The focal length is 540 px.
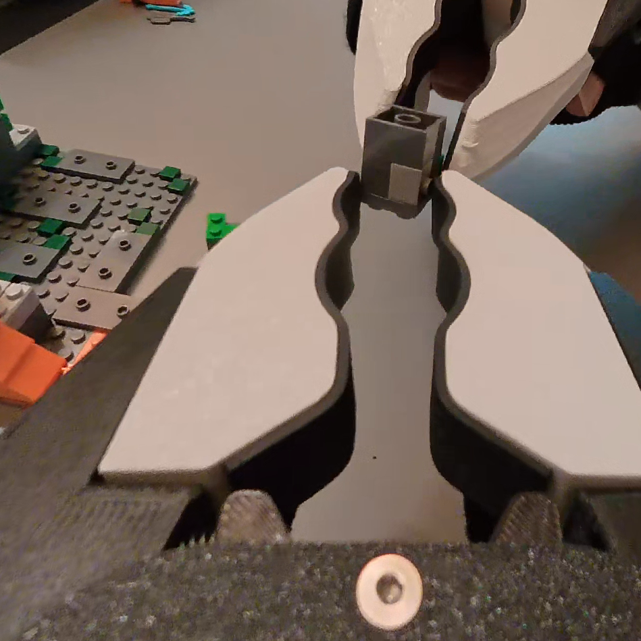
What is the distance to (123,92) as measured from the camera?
1.082 feet

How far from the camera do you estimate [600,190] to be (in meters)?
0.285

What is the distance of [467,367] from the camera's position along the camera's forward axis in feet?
0.251

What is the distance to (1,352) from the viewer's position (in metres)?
0.202

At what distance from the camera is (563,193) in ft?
0.931

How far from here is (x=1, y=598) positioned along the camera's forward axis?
6.3 centimetres

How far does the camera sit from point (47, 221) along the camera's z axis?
258mm

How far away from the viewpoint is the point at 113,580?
5.9cm

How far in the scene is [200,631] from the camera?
54 mm
